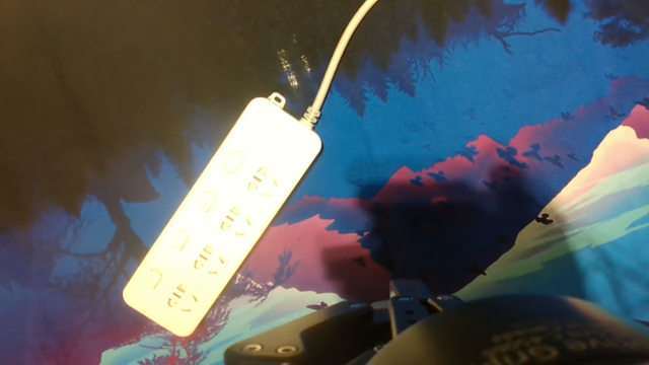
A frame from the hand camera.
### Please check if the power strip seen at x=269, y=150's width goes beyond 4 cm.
Yep

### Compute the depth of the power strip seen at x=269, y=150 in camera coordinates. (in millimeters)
401 mm

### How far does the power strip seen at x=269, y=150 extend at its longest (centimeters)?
22.8 cm

